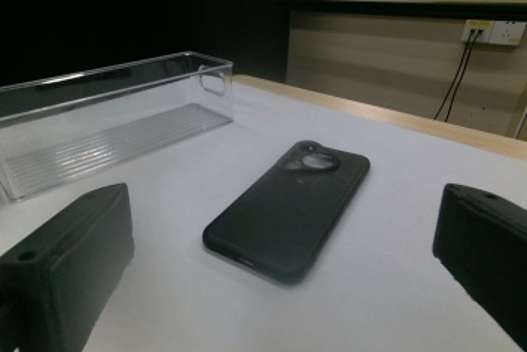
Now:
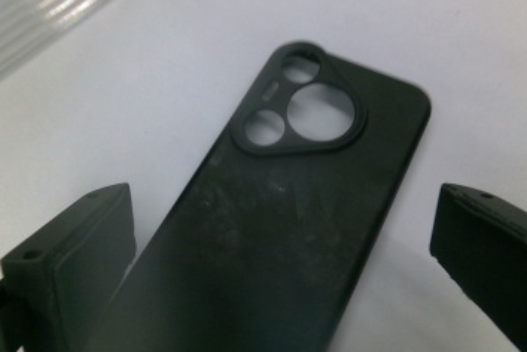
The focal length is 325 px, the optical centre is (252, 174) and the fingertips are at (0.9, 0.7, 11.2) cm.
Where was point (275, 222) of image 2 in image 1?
[299, 190]
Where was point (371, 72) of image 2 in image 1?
[341, 151]
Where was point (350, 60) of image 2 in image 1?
[331, 146]
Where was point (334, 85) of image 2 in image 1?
[324, 153]
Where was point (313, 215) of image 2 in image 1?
[317, 189]
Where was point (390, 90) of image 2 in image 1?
[350, 154]
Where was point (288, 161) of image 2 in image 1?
[304, 174]
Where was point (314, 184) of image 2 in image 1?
[317, 180]
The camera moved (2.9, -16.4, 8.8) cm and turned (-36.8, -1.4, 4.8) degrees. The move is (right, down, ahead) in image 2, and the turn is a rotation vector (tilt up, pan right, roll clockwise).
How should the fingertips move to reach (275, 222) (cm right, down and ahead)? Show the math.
In image 1: (299, 190)
Lens distortion: small
Without the rotation = (299, 190) rotated by (36.8, 1.4, -4.8) degrees = (309, -51)
Parallax in y = -51 − 222 = -273 px
Pixels from centre = -51 − 174 = -225 px
Depth = (focal length × move down − pixels from centre × move ahead) / parallax = (325 × (-16.4) − (-225) × 8.8) / (-273) = (-5330 − (-1980)) / (-273) = -3350 / (-273) = 12.3 cm
Right of the camera = (x − centre x) × depth / focal length = (275 − 252) × 12.3 / 325 = 0.9 cm
Down from the camera = (y − centre y) × depth / focal length = (222 − 174) × 12.3 / 325 = 1.8 cm
From the fingertips = (right, down, depth) − fingertips = (0.9, 1.8, 12.3) − (0.9, 0.7, 11.2) = (0.0, 1.1, 1.1) cm
Is that point where the fingertips would close? maybe
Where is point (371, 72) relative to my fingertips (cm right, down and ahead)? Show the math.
In image 1: (341, 151)
Lens distortion: small
Without the rotation = (341, 151) rotated by (36.8, 1.4, -4.8) degrees = (367, -120)
Parallax in y = -120 − 72 = -192 px
Pixels from centre = -120 − 174 = -294 px
Depth = (focal length × move down − pixels from centre × move ahead) / parallax = (325 × (-16.4) − (-294) × 8.8) / (-192) = (-5330 − (-2587.2)) / (-192) = -2742.8 / (-192) = 14.3 cm
Right of the camera = (x − centre x) × depth / focal length = (371 − 252) × 14.3 / 325 = 5.2 cm
Down from the camera = (y − centre y) × depth / focal length = (72 − 174) × 14.3 / 325 = -4.5 cm
From the fingertips = (right, down, depth) − fingertips = (5.2, -4.5, 14.3) − (0.9, 0.7, 11.2) = (4.3, -5.2, 3.1) cm
Is that point where the fingertips would close? no
